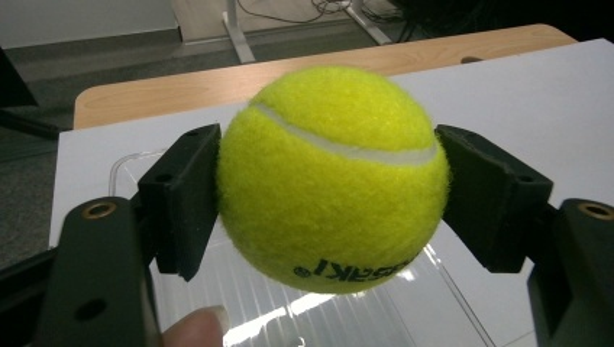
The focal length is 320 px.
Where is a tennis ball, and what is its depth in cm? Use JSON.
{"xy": [333, 164], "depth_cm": 7.7}
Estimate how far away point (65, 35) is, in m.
1.454
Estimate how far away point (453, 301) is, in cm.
23.1
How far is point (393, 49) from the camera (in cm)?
49.4
